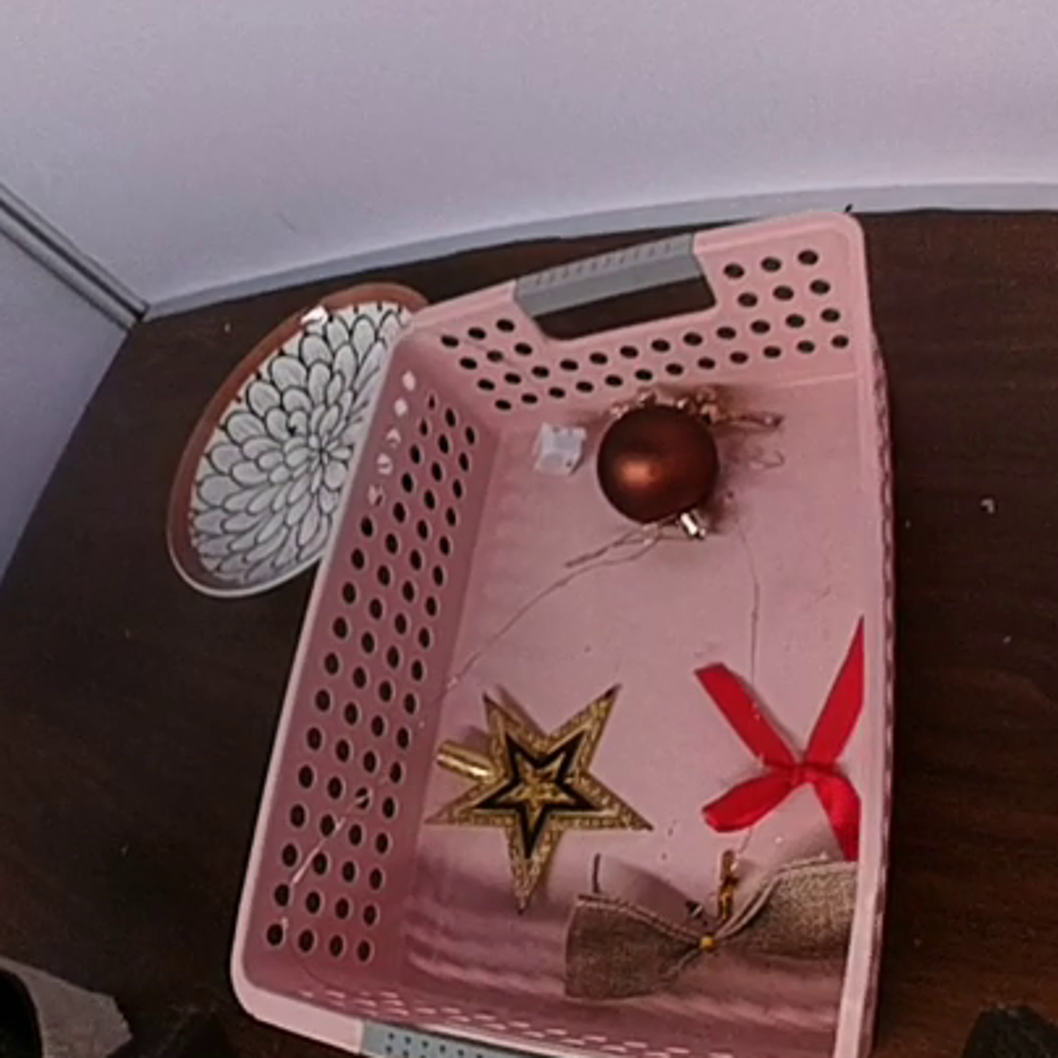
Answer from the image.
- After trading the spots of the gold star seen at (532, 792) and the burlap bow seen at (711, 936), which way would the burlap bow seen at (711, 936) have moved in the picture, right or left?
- left
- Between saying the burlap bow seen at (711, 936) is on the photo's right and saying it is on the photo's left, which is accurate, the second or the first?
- the first
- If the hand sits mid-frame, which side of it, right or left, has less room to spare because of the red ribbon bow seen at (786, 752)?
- right
